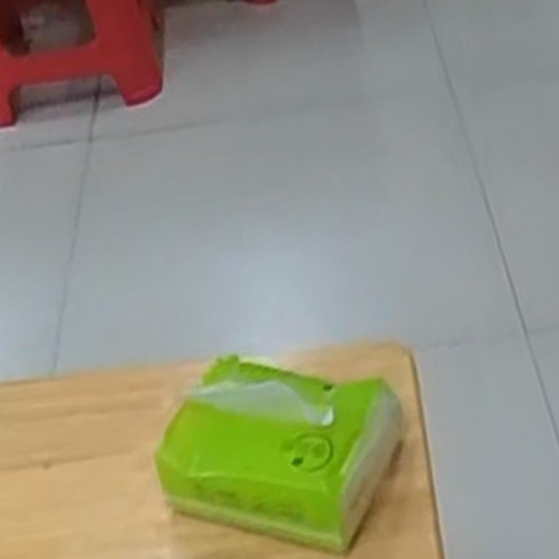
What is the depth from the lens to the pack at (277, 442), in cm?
59.0
